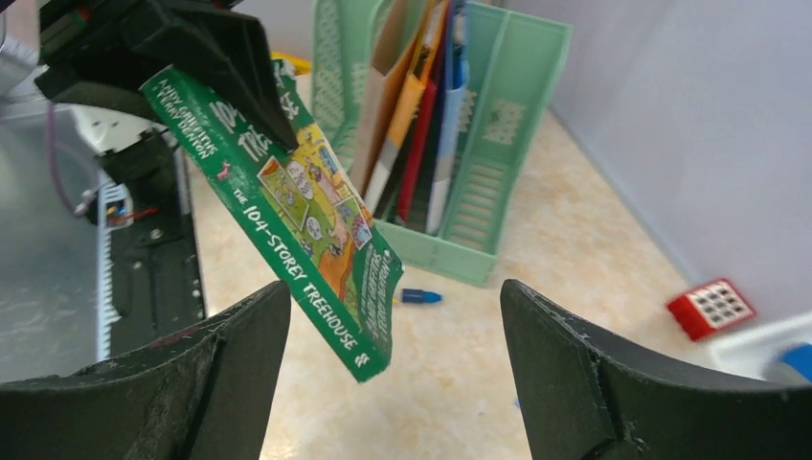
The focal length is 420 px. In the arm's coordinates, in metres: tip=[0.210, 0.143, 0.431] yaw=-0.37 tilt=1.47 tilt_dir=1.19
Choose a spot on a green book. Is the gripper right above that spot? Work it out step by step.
Green book: pixel (285, 191)
Spot straight below the gripper: (377, 375)
Offset right in the image ≈ -0.059 m
Offset up in the image ≈ 0.085 m
Image right, in the arm's axes = (cos(yaw), sin(yaw)) = (cos(-0.37), sin(-0.37)) = (0.932, -0.362)
Image up, in the arm's axes = (-sin(yaw), cos(yaw)) = (0.362, 0.932)
Move = offset right × image right + offset up × image up = -0.059 × (0.932, -0.362) + 0.085 × (0.362, 0.932) = (-0.024, 0.101) m
New position = tip + move = (0.210, 0.143) + (-0.024, 0.101) = (0.186, 0.244) m
Length of the move = √((-0.024)² + 0.101²) = 0.104 m
Lined up (within 0.02 m)? 0.104 ≥ 0.02, so no
